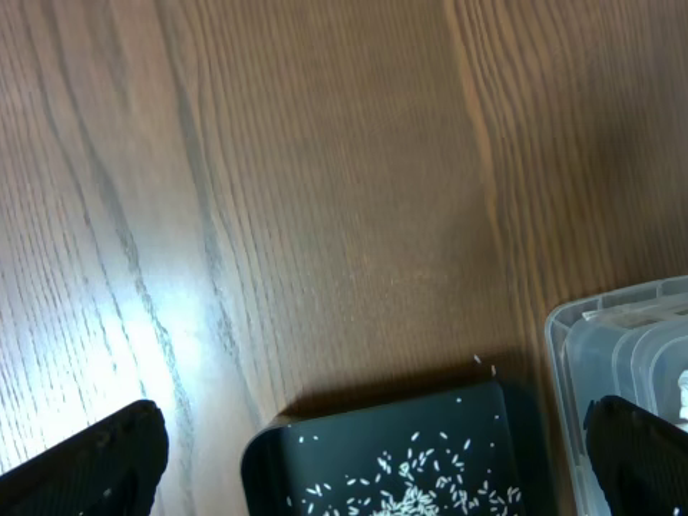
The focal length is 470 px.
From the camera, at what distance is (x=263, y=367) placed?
0.324 m

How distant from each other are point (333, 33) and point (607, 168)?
21.7cm

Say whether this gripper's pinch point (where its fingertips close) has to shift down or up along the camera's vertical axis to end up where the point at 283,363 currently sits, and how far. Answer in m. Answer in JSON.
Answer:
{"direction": "down", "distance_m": 0.038}

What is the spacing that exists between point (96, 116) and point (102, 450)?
0.303 metres

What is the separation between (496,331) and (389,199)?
121 millimetres

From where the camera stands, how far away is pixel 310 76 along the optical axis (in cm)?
32.2

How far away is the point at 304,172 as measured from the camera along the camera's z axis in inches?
12.70

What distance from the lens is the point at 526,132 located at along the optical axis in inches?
12.74

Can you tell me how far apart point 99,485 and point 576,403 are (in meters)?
0.326

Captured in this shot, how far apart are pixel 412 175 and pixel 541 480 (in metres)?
0.237

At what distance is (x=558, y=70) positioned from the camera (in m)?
0.323

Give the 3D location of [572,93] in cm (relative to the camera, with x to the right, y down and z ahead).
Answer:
(16.5, -11.8, 32.4)

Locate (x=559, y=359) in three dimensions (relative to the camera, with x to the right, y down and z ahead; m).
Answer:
(0.154, 0.072, 0.322)

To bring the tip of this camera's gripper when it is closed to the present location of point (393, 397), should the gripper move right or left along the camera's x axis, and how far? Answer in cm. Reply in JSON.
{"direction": "right", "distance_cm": 2.9}

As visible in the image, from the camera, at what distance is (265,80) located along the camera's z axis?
12.67 inches

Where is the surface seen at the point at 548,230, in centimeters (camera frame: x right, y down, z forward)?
(14.6, -2.0, 32.4)

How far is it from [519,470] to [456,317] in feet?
0.392

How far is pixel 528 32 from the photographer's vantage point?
0.323m

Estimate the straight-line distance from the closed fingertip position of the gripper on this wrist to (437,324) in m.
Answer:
0.237

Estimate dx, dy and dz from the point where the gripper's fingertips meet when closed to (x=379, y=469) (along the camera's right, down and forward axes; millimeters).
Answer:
(20, 113, 226)

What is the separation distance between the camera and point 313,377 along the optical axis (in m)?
0.324

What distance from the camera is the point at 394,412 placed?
32.1 cm
